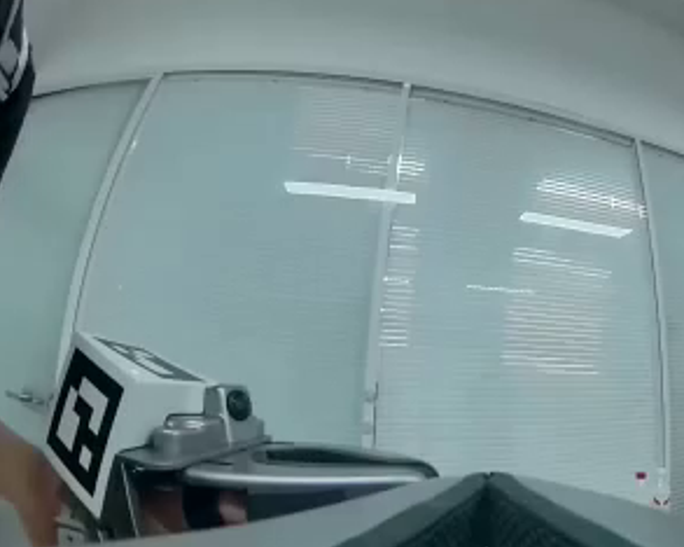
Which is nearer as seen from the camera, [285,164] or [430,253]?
[430,253]

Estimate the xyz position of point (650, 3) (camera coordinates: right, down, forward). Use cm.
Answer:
(181.7, -194.1, 142.8)

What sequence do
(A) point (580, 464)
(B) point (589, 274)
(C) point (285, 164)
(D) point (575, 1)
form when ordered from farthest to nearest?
(D) point (575, 1), (C) point (285, 164), (B) point (589, 274), (A) point (580, 464)

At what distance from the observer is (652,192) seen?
1176mm

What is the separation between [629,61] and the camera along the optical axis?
1415 mm

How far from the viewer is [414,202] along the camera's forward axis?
1283 millimetres

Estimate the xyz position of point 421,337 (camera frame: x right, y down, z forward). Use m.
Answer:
(0.252, 0.213, 1.137)

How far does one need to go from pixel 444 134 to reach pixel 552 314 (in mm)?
847

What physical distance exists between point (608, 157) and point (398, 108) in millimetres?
983

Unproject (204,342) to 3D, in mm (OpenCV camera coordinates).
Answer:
(-466, 219, 1225)

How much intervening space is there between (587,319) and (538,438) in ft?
1.603

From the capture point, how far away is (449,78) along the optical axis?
1.448 m

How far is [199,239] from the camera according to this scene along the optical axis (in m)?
1.340

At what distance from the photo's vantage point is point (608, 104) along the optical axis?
1332 millimetres

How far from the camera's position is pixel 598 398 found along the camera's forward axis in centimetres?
97.7

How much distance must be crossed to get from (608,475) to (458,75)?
1808 mm

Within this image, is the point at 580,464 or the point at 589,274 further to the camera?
the point at 589,274

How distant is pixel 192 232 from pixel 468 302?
1.022m

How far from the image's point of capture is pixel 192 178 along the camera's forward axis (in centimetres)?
142.4

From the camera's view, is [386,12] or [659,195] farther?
[386,12]

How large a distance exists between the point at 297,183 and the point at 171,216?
19.29 inches

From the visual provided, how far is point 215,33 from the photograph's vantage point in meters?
1.687

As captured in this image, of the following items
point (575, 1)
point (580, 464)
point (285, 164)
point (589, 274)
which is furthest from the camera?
point (575, 1)
